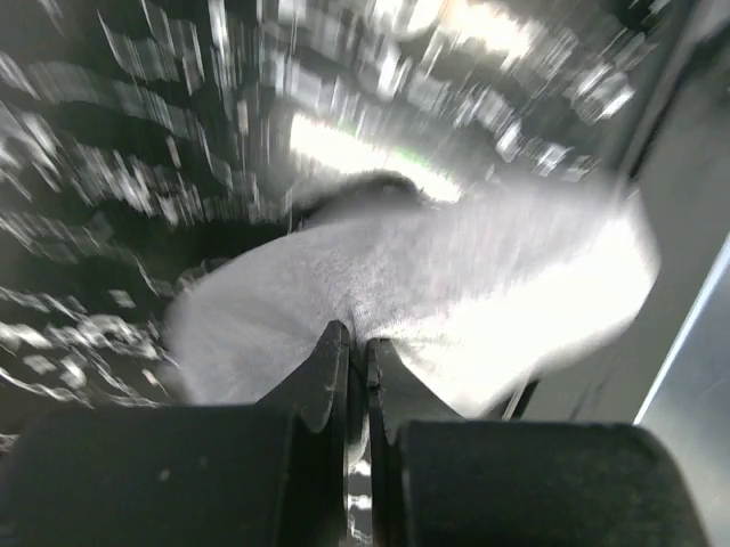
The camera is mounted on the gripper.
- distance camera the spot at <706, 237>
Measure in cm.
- The camera is 39.5 centimetres from the spot at <706, 237>.
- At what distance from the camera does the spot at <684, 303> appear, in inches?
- I'd say 16.0 inches.
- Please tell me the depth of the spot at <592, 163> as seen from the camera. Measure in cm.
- Depth: 35.7 centimetres.
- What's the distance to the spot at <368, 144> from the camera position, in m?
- Around 0.313 metres.
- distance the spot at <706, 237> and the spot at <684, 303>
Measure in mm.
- I'd say 62 millimetres.
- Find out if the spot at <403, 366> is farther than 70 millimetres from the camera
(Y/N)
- Y
